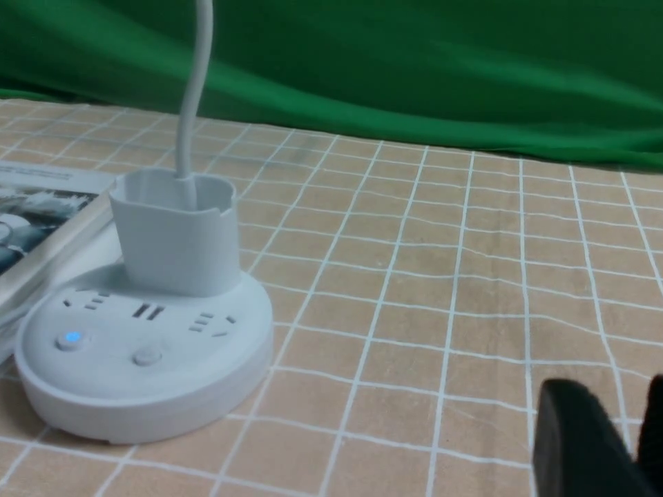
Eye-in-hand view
### What is the distance between the camera and pixel (422, 354)? Report lengths in m. Answer in JSON.
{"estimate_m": 0.37}

### Can you tell how much farther the camera is from pixel (400, 322) than from pixel (387, 460)? Report lengths in m. Answer in JSON.
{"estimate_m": 0.09}

### How much extra depth does pixel (369, 102) have over pixel (579, 38)? Report lengths in m. Answer in JSON.
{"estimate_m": 0.09}

